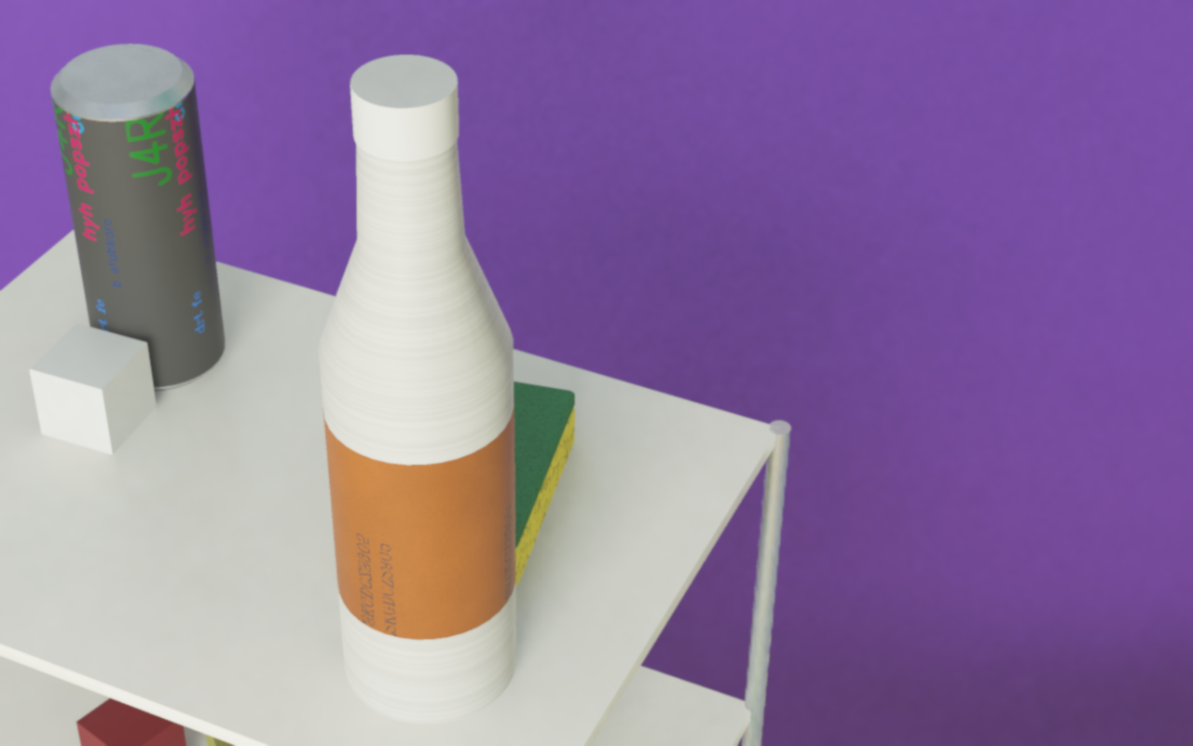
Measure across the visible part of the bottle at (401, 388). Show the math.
Physical size: about 5.8 cm
Opposite edges: (321, 390), (512, 387)
Size in the image = sqrt((512 - 321)^2 + (390 - 387)^2) = 191 px
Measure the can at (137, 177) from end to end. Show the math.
Physical size: about 14.0 cm
Opposite edges: (115, 44), (173, 388)
Size in the image = sqrt((173 - 115)^2 + (388 - 44)^2) = 349 px
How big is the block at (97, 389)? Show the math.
Physical size: about 5.3 cm
Opposite edges: (29, 370), (156, 406)
Size in the image = sqrt((156 - 29)^2 + (406 - 370)^2) = 132 px
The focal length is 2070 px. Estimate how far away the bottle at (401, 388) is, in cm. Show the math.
Distance from the camera = focal length * physical size / size in the image = 2070 * 5.8 / 191 = 62.9 cm
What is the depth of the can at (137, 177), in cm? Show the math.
Distance from the camera = focal length * physical size / size in the image = 2070 * 14.0 / 349 = 83.0 cm
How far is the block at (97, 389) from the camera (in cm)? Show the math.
Distance from the camera = focal length * physical size / size in the image = 2070 * 5.3 / 132 = 83.1 cm
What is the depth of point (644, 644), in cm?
73.3
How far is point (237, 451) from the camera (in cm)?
81.2
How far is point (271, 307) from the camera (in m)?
0.888
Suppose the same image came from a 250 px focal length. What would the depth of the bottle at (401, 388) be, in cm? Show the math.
Distance from the camera = focal length * physical size / size in the image = 250 * 5.8 / 191 = 7.6 cm
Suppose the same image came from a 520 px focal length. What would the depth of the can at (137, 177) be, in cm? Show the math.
Distance from the camera = focal length * physical size / size in the image = 520 * 14.0 / 349 = 20.9 cm
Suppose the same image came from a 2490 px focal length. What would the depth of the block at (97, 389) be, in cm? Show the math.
Distance from the camera = focal length * physical size / size in the image = 2490 * 5.3 / 132 = 100.0 cm
